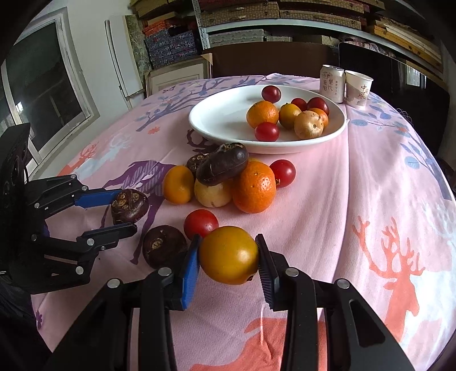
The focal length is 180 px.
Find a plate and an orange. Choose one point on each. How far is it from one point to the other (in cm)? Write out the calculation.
Plate: pixel (217, 118), depth ≈ 29.9 cm
Orange: pixel (254, 187), depth ≈ 13.9 cm
Difference across the image ≈ 14.0 cm
Depth difference = 29.9 - 13.9 = 16.0 cm
Total distance = sqrt(difference across the image^2 + depth difference^2) = sqrt(14.0^2 + 16.0^2) = 21.3 cm
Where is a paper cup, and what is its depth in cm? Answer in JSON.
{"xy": [358, 83], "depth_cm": 24.7}
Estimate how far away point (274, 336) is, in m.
0.09
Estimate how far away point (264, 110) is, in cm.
21.8
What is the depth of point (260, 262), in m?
0.10
